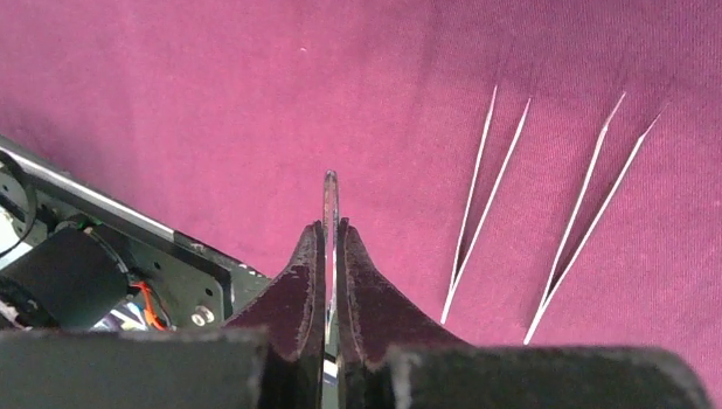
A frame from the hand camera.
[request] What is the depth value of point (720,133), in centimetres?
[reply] That's 15.4 cm.
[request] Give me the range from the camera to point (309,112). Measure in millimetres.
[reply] It's 212 mm away.
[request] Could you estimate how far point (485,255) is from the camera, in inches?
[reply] Maybe 8.4 in.
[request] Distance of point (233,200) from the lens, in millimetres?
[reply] 263 mm or so.
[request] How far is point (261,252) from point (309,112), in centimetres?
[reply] My estimate is 9.7 cm.
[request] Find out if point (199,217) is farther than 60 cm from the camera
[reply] Nope.
